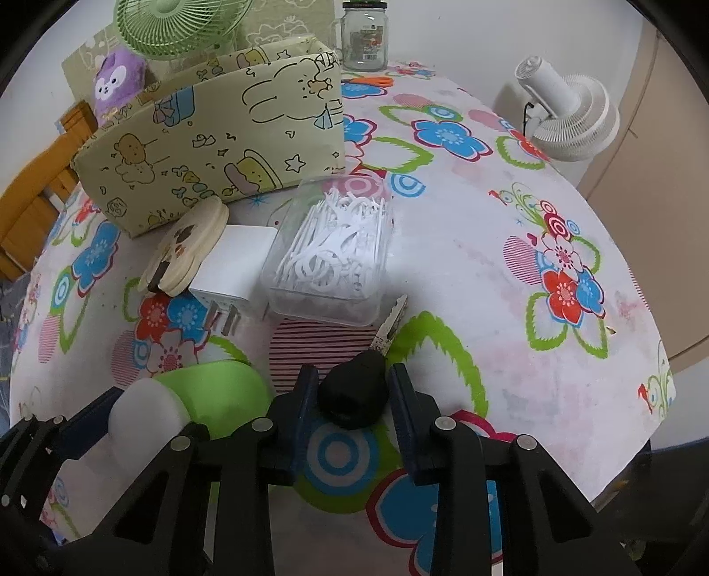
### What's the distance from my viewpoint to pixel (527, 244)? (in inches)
6.3 in

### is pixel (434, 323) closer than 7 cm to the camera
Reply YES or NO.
NO

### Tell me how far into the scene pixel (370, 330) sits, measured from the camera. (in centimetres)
13.8 cm

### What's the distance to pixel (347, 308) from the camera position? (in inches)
5.0 in

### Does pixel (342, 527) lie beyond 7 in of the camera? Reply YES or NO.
NO

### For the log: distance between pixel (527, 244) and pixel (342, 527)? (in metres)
0.205 m

